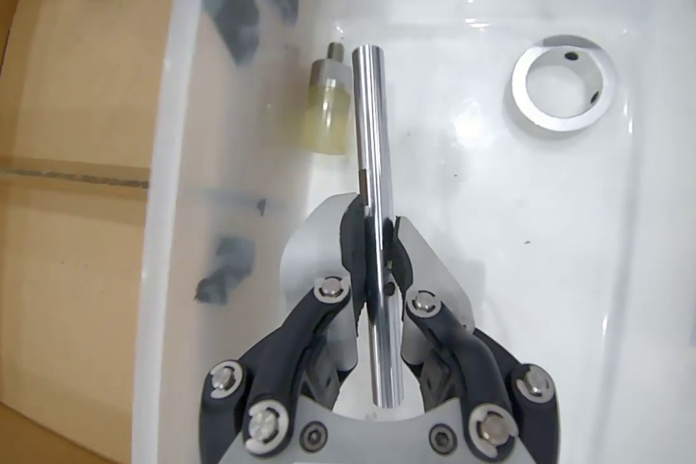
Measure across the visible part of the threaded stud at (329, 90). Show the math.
Actual size ≈ 6.9 cm
Edges: (322, 154), (336, 42)
Size in pixels = √((336 − 322)² + (154 − 42)²) = 113 px
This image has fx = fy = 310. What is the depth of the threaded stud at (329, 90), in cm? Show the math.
Depth = focal length × actual size ÷ size in pixels = 310 × 6.9 ÷ 113 = 18.9 cm
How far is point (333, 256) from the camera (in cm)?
9.7
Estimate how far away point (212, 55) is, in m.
0.106
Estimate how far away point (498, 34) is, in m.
0.165
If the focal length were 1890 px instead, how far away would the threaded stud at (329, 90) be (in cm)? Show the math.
Depth = focal length × actual size ÷ size in pixels = 1890 × 6.9 ÷ 113 = 115.4 cm
